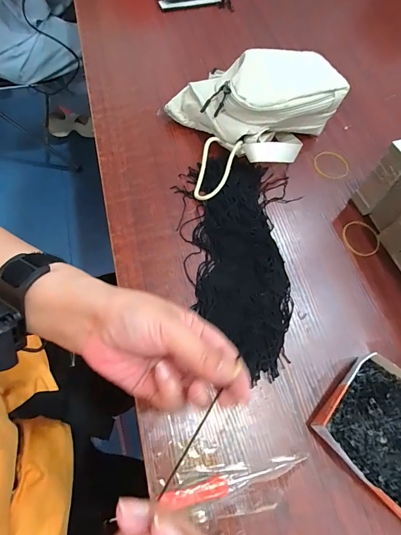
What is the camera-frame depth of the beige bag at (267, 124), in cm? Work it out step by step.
Edge pixels: (202, 154), (349, 89)
True size across the line of sight ≈ 23.0 cm
Size in pixels = √((349 - 202)² + (154 - 89)²) = 161 px
Focal length ≈ 340 px
Depth = focal length · true size / size in pixels = 340 · 23.0 / 161 = 48.6 cm
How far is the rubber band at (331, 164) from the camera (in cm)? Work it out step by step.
Edge pixels: (313, 166), (349, 166)
True size across the line of sight ≈ 5.3 cm
Size in pixels = 349 - 313 = 36 px
Depth = focal length · true size / size in pixels = 340 · 5.3 / 36 = 50.1 cm
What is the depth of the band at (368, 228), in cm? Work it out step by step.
Edge pixels: (342, 238), (379, 238)
True size across the line of sight ≈ 4.9 cm
Size in pixels = 379 - 342 = 37 px
Depth = focal length · true size / size in pixels = 340 · 4.9 / 37 = 45.0 cm
